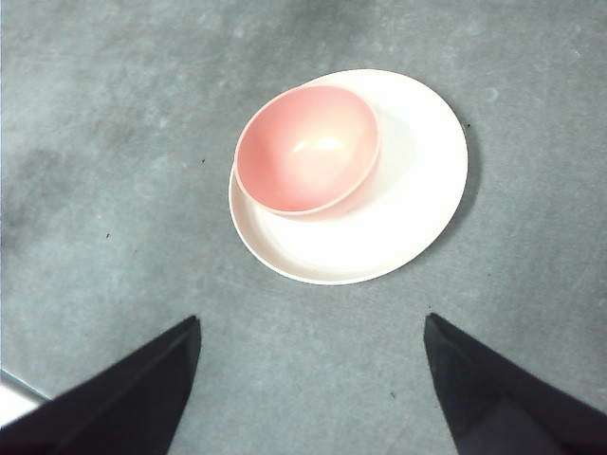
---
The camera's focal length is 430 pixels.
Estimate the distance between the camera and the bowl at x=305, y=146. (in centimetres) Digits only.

39.7

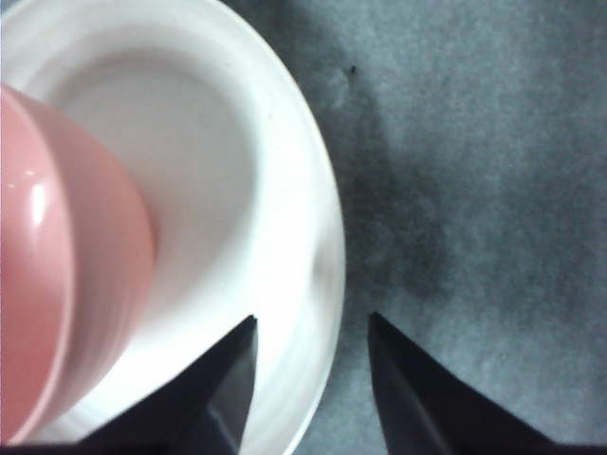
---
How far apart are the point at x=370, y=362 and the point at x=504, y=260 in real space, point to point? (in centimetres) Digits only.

5.1

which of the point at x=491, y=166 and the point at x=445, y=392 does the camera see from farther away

point at x=491, y=166

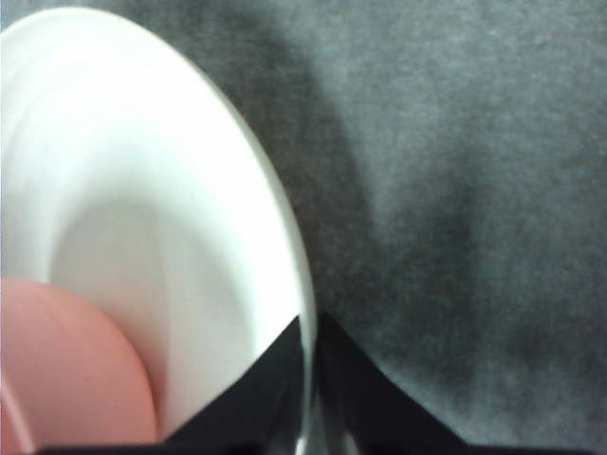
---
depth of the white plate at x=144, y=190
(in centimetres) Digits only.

15.4

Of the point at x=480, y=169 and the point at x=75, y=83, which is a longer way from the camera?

point at x=75, y=83

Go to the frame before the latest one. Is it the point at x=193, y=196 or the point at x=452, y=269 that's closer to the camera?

point at x=452, y=269

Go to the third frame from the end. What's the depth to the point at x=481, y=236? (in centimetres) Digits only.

32.4

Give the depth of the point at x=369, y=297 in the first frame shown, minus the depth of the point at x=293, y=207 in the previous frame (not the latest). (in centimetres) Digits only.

18.9

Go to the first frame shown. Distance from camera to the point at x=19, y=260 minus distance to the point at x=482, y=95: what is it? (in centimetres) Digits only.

8.6

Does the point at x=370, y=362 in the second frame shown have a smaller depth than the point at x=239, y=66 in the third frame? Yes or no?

Yes.

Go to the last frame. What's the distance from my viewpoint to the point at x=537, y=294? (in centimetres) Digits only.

9.4

